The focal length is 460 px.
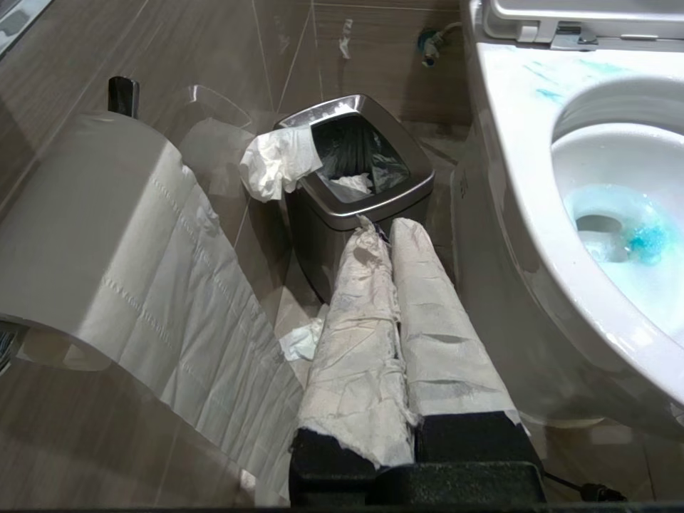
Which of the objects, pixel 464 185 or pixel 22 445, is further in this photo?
pixel 464 185

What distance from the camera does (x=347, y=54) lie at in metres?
1.038

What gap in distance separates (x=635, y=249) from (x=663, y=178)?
0.326ft

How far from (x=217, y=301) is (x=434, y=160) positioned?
2.885ft

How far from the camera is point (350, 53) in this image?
40.86 inches

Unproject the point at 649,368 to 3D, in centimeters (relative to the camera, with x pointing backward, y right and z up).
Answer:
(-35.7, 23.7, -8.7)

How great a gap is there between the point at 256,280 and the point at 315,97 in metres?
0.510

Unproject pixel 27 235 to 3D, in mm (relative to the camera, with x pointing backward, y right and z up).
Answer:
(-179, -121, 8)

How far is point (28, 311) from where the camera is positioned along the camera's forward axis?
0.540 ft

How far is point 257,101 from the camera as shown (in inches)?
25.60

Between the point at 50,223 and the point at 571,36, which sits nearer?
the point at 50,223

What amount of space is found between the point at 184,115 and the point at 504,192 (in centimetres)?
32.7

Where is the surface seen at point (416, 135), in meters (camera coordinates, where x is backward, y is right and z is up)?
(-1.140, 0.180, 0.296)

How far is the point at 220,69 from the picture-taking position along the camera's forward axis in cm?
51.4

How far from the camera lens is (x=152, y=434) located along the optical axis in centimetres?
42.8

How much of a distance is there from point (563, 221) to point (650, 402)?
0.170 meters

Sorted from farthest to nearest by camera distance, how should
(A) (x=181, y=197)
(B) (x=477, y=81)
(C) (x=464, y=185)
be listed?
(C) (x=464, y=185)
(B) (x=477, y=81)
(A) (x=181, y=197)

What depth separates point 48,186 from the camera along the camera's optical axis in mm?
194

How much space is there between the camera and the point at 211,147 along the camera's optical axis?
513mm

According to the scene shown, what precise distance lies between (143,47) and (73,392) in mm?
260

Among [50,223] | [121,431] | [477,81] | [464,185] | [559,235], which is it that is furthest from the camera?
[464,185]

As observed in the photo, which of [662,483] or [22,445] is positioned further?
[662,483]

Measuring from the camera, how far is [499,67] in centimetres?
57.0
